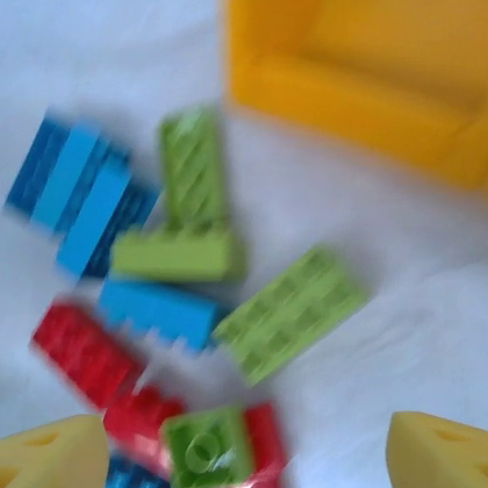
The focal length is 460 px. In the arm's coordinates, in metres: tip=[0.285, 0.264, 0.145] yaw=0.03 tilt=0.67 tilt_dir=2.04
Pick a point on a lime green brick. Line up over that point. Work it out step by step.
Lime green brick: at (315, 295)
Spot straight below the gripper: (335, 373)
Gap right in the picture ≈ -0.003 m
Gap up in the picture ≈ 0.036 m
Picture right, in the arm's axes = (cos(yaw), sin(yaw)) = (cos(0.03), sin(0.03)) = (1.000, 0.030)
Picture up, in the arm's axes = (-sin(yaw), cos(yaw)) = (-0.030, 1.000)
Move = gap right · picture right + gap up · picture up = -0.003 · (1.000, 0.030) + 0.036 · (-0.030, 1.000) = (-0.004, 0.036) m
Goal = tip + move = (0.285, 0.264) + (-0.004, 0.036) = (0.281, 0.300) m
Length of the move = √((-0.004)² + 0.036²) = 0.036 m
Lined up already (within 0.02 m)? 0.036 ≥ 0.02, so no
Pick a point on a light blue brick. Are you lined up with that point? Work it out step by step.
Light blue brick: at (180, 315)
Spot straight below the gripper: (335, 373)
Gap right in the picture ≈ -0.067 m
Gap up in the picture ≈ 0.029 m
Picture right, in the arm's axes = (cos(yaw), sin(yaw)) = (cos(0.03), sin(0.03)) = (1.000, 0.030)
Picture up, in the arm's axes = (-sin(yaw), cos(yaw)) = (-0.030, 1.000)
Move = gap right · picture right + gap up · picture up = -0.067 · (1.000, 0.030) + 0.029 · (-0.030, 1.000) = (-0.068, 0.027) m
Goal = tip + move = (0.285, 0.264) + (-0.068, 0.027) = (0.217, 0.291) m
Length of the move = √((-0.068)² + 0.027²) = 0.073 m
Lined up (within 0.02 m)? 0.073 ≥ 0.02, so no
